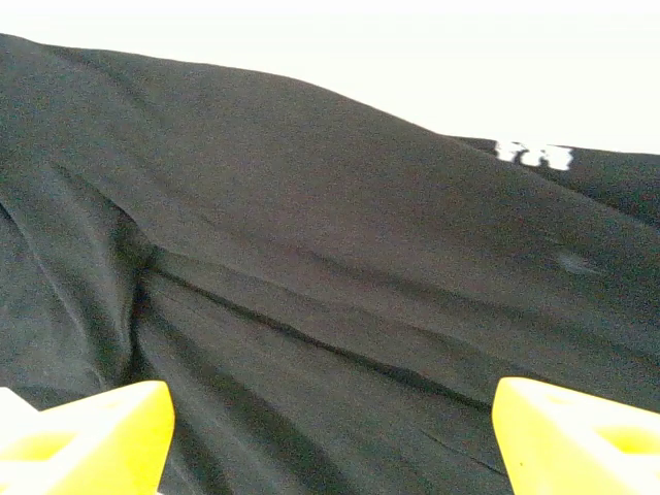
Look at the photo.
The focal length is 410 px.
> Work out how far the spot at (286, 31) is from the camera's viewpoint. Reply in plain English.
The spot at (286, 31) has a depth from the camera of 0.219 meters.
> How far from the spot at (351, 35) is the spot at (466, 136)? Reply in plain English.
The segment joining the spot at (466, 136) and the spot at (351, 35) has a length of 0.080 meters.
> What distance is the spot at (605, 79) from the camera at? Reply in plain English.
The distance from the camera to the spot at (605, 79) comes out to 0.153 meters.
> What's the distance from my viewpoint to the spot at (333, 198)? Reply in plain English.
From the viewpoint of this photo, the spot at (333, 198) is 0.189 meters away.
> The spot at (466, 136) is it farther from camera than the spot at (351, 35)? Answer yes or no.
no
> Give the depth of the spot at (129, 206) relative to the camera. Reply in plain English.
Looking through the camera, the spot at (129, 206) is about 0.237 meters away.
> Please estimate how far the spot at (129, 206) lies from the spot at (333, 198). Reply in plain English.
A straight line from the spot at (129, 206) to the spot at (333, 198) would be 0.128 meters long.
